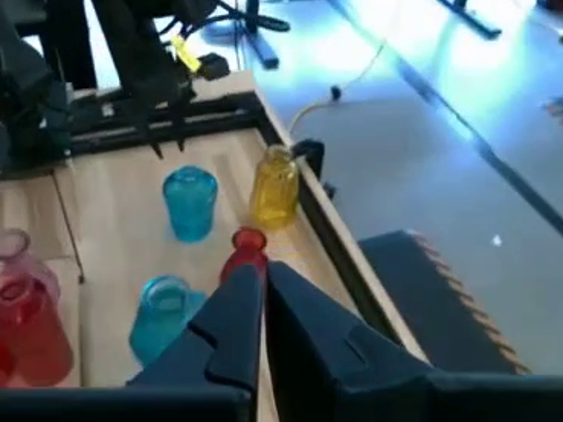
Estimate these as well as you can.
Question: Sweeping across the image from its right edge, which of the red vase at 23,306 or the yellow vase at 273,200 would the gripper draw level with first? Answer in JSON.
Answer: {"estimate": "the yellow vase"}

Question: Pushing a blind up over this picture from the bottom, which disappears first: the red vase at 23,306 or the yellow vase at 273,200? Answer in JSON.
Answer: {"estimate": "the red vase"}

Question: In a depth map where nearer surfaces are rendered brighter, which of the yellow vase at 273,200 or the red vase at 23,306 would appear brighter? Answer in JSON.
Answer: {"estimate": "the red vase"}

Question: With equal real widths, which would appear wider in the image: the red vase at 23,306 or the yellow vase at 273,200? Answer in JSON.
Answer: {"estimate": "the red vase"}

Question: If a waterline drawn on the image rose steadily from its bottom edge, which of the yellow vase at 273,200 or the red vase at 23,306 would it reach first? Answer in JSON.
Answer: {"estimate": "the red vase"}

Question: If x increases rightward in the image, is the image x of the red vase at 23,306 minus the image x of the yellow vase at 273,200 negative or positive? Answer in JSON.
Answer: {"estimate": "negative"}

